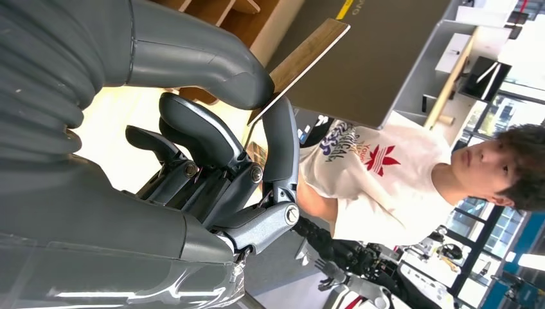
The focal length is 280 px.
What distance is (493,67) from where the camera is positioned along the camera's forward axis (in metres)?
2.701

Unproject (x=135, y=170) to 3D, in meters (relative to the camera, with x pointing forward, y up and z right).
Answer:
(0.391, -0.018, -0.193)

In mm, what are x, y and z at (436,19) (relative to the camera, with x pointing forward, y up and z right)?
(289, 146, 174)

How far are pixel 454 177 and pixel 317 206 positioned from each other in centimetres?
40.3

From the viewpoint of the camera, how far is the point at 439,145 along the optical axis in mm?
868

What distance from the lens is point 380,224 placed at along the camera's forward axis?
831mm

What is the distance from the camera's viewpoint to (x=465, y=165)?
760 millimetres

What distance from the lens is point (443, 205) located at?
82.1 centimetres

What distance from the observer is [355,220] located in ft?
2.743

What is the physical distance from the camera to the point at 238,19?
257 mm

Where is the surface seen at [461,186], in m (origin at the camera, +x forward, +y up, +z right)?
(0.782, -0.080, 0.540)

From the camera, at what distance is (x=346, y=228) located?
84.2 cm

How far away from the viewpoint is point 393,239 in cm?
83.7
